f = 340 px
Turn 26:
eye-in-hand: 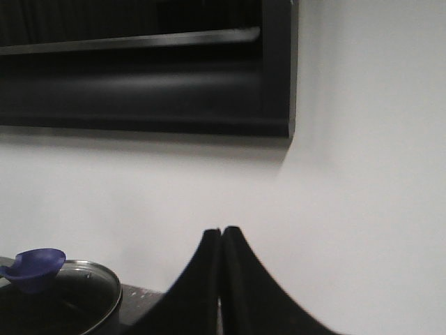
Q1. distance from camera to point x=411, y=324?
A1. 20.4 inches

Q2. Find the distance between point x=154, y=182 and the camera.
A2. 23.9 inches

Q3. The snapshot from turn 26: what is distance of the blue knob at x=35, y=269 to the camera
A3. 14.2 inches

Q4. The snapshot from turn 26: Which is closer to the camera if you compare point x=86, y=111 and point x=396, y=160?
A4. Point x=396, y=160

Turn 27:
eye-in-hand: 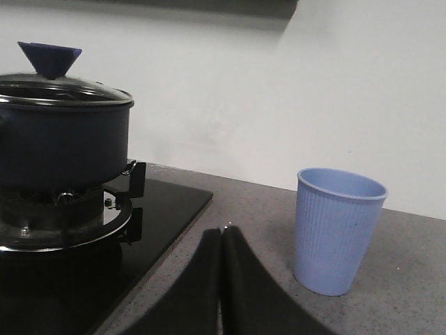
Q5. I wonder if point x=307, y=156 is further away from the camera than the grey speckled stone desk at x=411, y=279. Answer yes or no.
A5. Yes

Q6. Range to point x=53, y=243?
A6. 13.3 inches

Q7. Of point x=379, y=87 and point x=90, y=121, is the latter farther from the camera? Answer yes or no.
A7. No

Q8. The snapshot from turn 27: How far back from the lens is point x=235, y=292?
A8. 3.0 inches

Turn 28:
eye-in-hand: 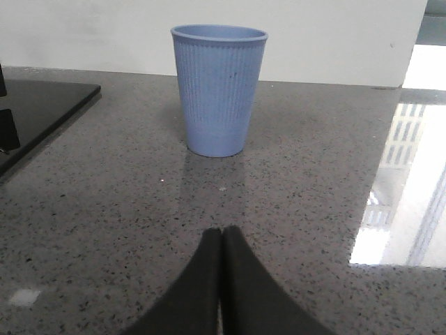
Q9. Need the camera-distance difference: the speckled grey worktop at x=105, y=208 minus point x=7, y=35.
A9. -11.6 inches

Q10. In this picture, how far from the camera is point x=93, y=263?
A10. 7.7 inches

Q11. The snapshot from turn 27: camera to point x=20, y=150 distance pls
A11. 11.9 inches

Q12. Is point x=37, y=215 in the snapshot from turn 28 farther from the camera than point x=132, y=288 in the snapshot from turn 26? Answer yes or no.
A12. No

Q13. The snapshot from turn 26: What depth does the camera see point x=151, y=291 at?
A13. 25.3 inches

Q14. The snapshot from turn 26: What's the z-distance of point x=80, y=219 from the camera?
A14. 26.4 inches

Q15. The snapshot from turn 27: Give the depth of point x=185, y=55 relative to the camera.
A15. 23.5 inches

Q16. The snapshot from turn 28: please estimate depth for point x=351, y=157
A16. 13.1 inches

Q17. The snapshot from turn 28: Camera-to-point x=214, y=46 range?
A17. 9.9 inches

